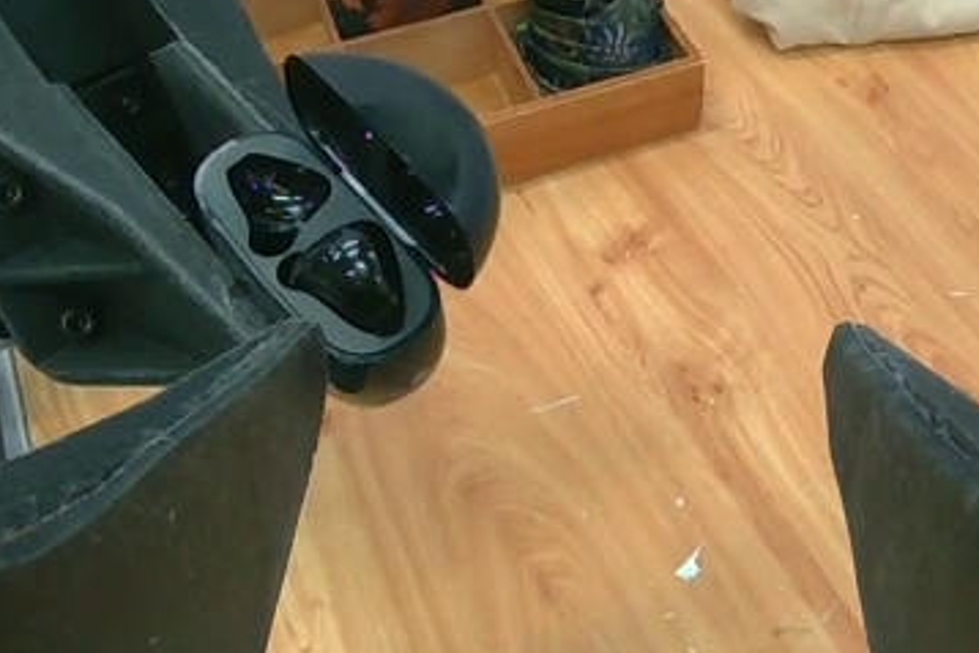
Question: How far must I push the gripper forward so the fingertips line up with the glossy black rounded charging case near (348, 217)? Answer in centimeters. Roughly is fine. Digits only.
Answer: 2

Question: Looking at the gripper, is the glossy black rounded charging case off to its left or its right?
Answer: left

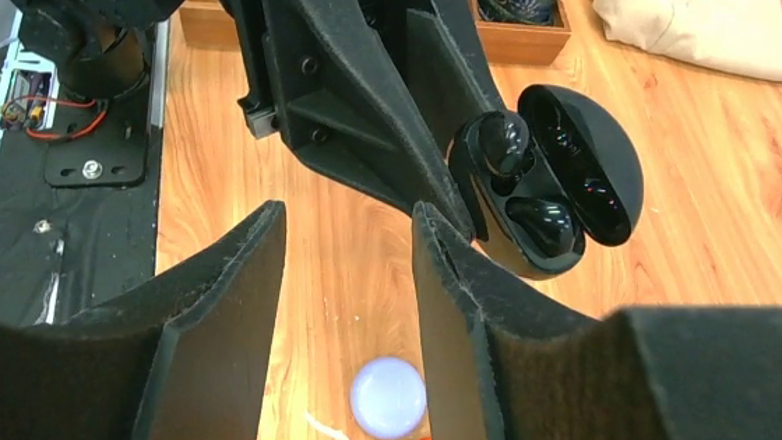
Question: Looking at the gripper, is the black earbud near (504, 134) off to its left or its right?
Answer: right

